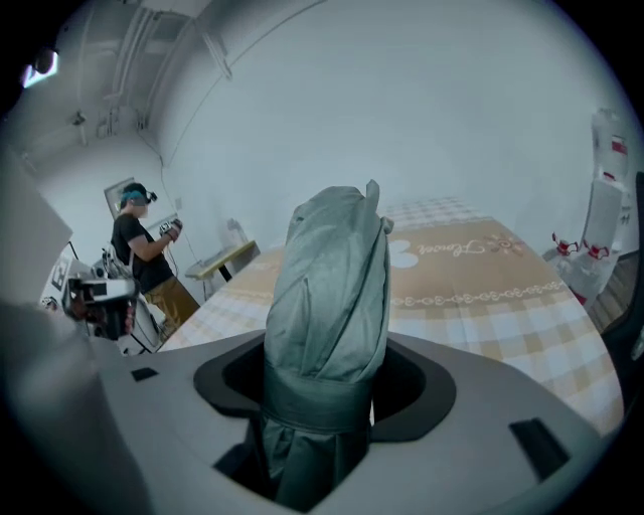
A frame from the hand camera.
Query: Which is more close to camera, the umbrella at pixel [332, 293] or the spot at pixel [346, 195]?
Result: The umbrella at pixel [332, 293] is nearer.
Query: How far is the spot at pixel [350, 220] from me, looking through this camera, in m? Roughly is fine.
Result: I'd estimate 0.09 m.
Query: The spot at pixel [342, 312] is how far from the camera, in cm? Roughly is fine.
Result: I'd say 8 cm.
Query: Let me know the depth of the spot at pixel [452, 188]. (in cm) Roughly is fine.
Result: I'd say 60 cm.
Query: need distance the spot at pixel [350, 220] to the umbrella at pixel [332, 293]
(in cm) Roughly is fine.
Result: approx 5 cm
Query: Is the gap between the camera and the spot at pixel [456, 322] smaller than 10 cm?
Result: no
